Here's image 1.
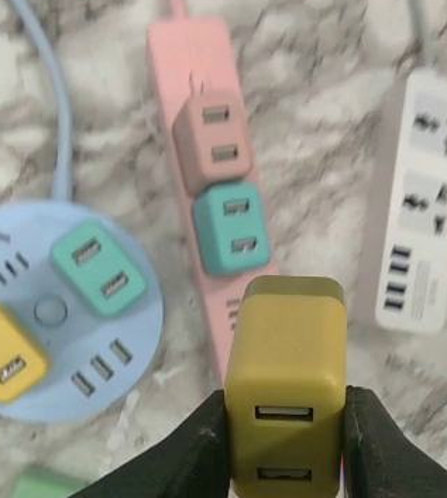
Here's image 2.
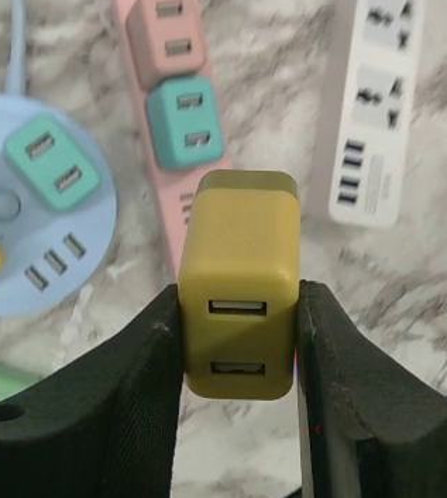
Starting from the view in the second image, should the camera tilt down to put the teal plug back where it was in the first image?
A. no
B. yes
A
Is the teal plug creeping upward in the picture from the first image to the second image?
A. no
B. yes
B
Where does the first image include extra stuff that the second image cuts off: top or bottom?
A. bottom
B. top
B
